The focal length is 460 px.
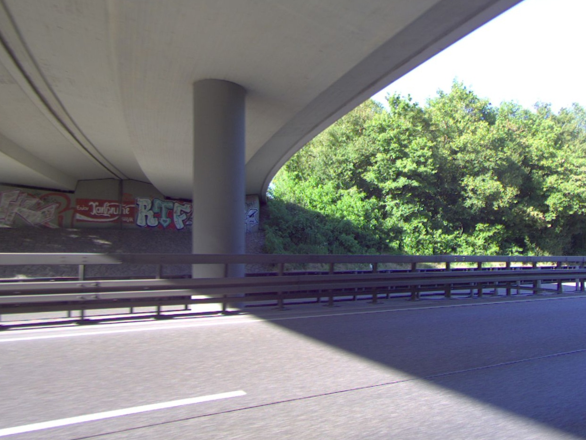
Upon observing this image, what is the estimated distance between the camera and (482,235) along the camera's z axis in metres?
41.9

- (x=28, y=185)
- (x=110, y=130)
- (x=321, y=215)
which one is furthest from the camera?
(x=321, y=215)

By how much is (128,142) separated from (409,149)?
2357 centimetres

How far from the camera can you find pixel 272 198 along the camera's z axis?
36904 millimetres

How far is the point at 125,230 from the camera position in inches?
1131

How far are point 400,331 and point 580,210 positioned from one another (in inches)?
1828

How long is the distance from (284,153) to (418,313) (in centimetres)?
1435

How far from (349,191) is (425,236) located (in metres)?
6.96

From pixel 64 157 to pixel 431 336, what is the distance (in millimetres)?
22200

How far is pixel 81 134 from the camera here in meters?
19.9

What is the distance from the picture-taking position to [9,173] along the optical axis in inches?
960

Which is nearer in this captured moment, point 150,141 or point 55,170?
point 150,141

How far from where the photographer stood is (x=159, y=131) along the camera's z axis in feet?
51.0

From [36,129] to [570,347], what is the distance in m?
19.3

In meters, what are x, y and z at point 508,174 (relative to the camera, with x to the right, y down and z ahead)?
(18.16, -3.63, 39.46)

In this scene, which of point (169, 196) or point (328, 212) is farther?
point (328, 212)

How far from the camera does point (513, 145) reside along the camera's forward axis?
40.5 meters

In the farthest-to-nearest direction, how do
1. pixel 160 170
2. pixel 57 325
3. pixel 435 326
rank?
1. pixel 160 170
2. pixel 435 326
3. pixel 57 325

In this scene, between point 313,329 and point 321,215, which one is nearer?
point 313,329

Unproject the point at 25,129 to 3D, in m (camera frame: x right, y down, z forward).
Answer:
(-10.53, -3.39, 18.36)

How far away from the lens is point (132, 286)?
8.12 meters

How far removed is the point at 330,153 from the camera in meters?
37.8

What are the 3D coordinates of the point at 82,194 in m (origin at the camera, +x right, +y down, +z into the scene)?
(-12.98, -1.51, 28.66)
